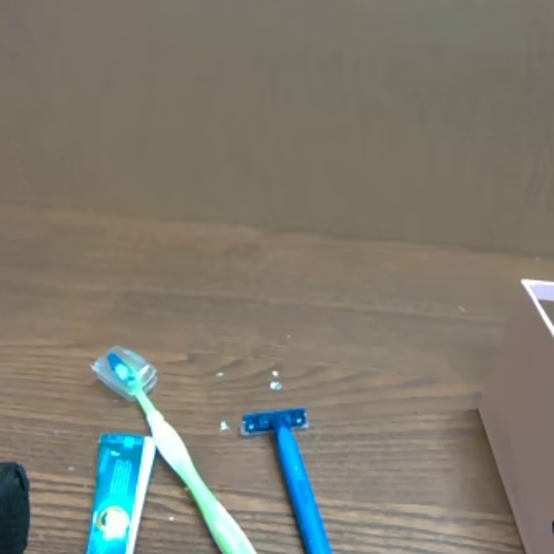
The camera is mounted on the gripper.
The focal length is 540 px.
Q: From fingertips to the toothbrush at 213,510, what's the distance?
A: 198 millimeters.
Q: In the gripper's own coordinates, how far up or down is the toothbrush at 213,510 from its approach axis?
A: Down 145 millimeters.
